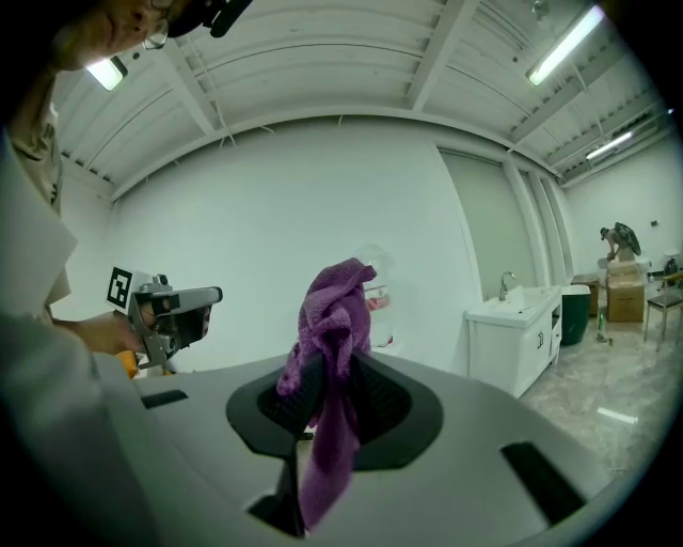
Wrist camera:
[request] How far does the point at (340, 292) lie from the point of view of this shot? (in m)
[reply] approximately 0.113 m
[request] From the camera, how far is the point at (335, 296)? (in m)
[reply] approximately 0.109 m
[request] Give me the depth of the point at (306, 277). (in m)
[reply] approximately 1.099 m
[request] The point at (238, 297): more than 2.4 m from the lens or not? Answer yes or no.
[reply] no
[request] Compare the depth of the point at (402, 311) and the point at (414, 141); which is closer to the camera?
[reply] the point at (402, 311)
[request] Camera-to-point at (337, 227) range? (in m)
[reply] approximately 1.156 m
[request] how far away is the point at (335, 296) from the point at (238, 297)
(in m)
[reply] approximately 1.221 m
